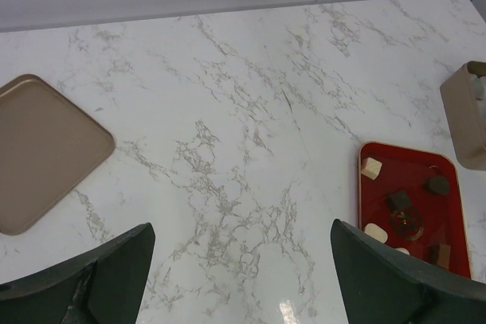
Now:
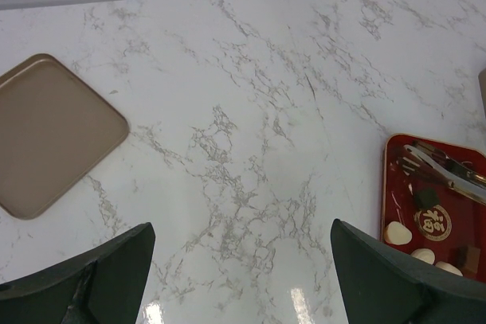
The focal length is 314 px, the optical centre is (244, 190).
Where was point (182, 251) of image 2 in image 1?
[169, 259]
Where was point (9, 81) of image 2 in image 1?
out of view
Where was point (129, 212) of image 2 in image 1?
[116, 224]
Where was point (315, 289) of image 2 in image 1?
[300, 291]
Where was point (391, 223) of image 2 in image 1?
[368, 225]
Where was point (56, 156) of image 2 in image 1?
[42, 172]
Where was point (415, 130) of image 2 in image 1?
[386, 139]
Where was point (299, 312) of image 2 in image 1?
[285, 314]
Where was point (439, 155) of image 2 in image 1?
[408, 161]
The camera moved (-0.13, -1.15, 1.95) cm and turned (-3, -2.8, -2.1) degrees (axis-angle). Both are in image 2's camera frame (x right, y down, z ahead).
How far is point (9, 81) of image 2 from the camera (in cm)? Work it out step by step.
Match in image 1: out of view, so can't triangulate
Depth ≈ 43.7 cm
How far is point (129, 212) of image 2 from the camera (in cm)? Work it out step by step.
Match in image 1: (116, 224)
Lens distortion: small
With the camera's turn undone = (116, 224) rotated by (3, 2.8, 2.1) degrees = (133, 203)
Shift in y = 203 - 212 = -9 px, too small to triangulate
Depth ≈ 40.1 cm
